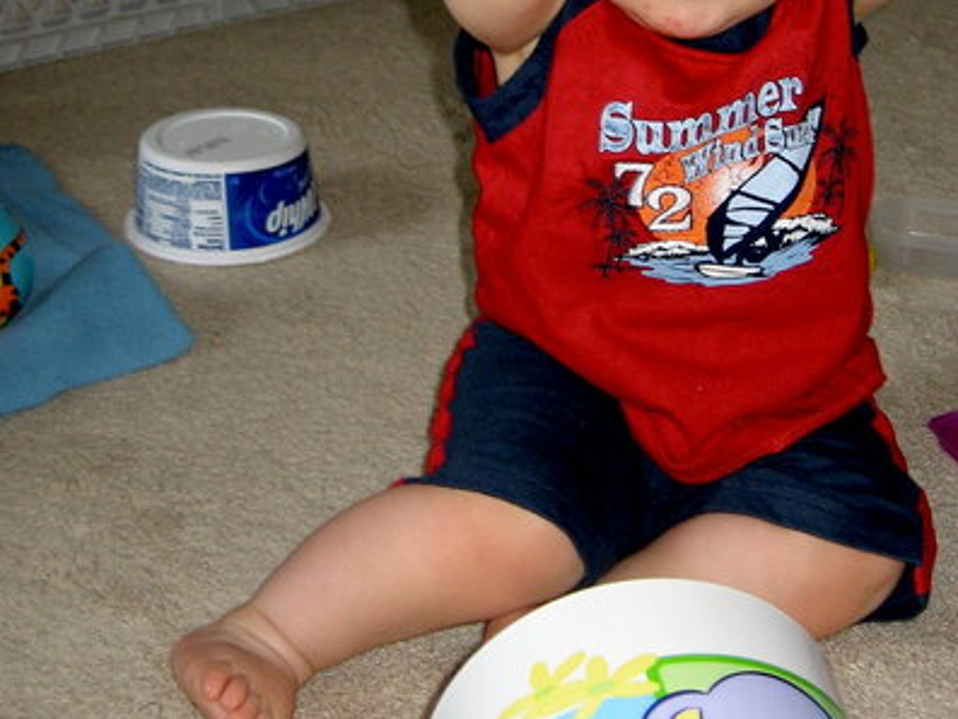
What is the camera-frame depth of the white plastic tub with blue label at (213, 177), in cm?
125.9
